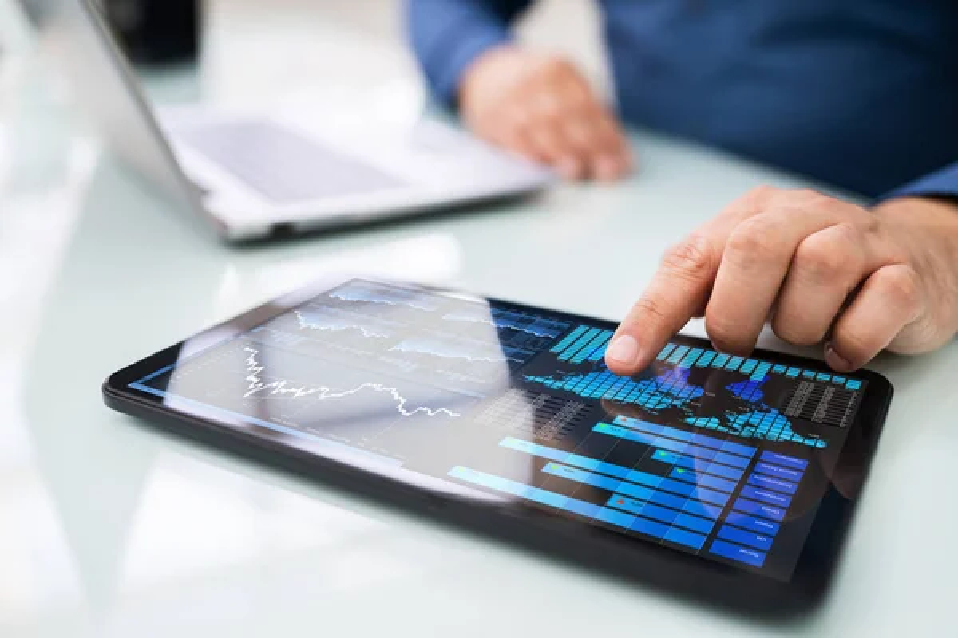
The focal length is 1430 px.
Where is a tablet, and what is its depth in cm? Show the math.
Position in the image: (538, 431)
Edges: (117, 374), (858, 495)
Span in the image = sqrt((858 - 117)**2 + (495 - 374)**2) = 751 px
Actual span ~ 24.5 cm
Distance = focal length * actual span / span in the image = 1430 * 24.5 / 751 = 46.7 cm
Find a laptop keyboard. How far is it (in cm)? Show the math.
Position in the image: (285, 161)
Edges: (176, 134), (406, 185)
Span in the image = sqrt((406 - 176)**2 + (185 - 134)**2) = 236 px
Actual span ~ 12.6 cm
Distance = focal length * actual span / span in the image = 1430 * 12.6 / 236 = 76.3 cm
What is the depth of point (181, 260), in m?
0.655
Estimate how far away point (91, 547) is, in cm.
42.9
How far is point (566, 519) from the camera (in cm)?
41.8
